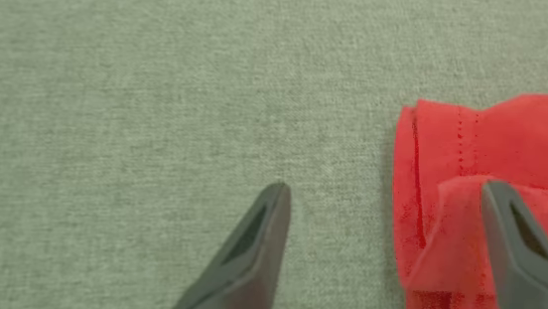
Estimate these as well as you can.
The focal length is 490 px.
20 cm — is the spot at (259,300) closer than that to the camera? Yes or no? yes
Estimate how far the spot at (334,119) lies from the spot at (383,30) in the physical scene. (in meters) They're about 0.053 m apart.
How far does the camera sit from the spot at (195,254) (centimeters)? 14.4 cm.
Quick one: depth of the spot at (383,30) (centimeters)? 19.5 cm, roughly.
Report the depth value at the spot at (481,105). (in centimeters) Somewhere near 17.0 cm.
